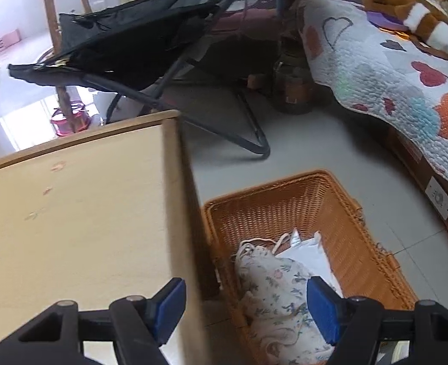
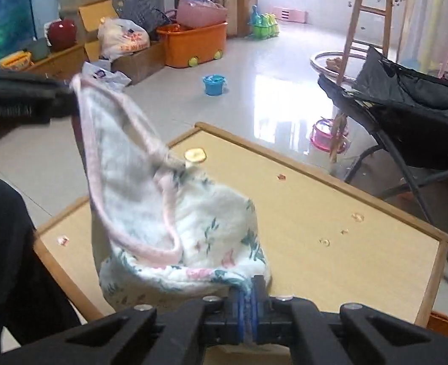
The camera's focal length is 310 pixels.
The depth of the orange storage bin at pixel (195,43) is 77 inches.
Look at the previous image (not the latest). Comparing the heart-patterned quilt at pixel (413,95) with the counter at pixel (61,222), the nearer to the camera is the counter.
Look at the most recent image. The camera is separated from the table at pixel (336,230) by 15 inches.
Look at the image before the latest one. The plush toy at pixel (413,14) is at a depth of 26 inches.
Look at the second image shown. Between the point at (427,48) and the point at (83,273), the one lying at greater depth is the point at (427,48).
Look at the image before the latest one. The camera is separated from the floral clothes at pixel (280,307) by 21 inches.
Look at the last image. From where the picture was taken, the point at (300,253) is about 14 inches away.
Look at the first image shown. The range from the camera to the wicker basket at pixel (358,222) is 21 inches.
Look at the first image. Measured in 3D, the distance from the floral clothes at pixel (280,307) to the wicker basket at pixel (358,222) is 8 inches.
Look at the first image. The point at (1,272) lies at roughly 9 inches from the camera.
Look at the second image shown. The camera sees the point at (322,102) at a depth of 63 inches.
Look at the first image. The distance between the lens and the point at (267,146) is 36 inches.
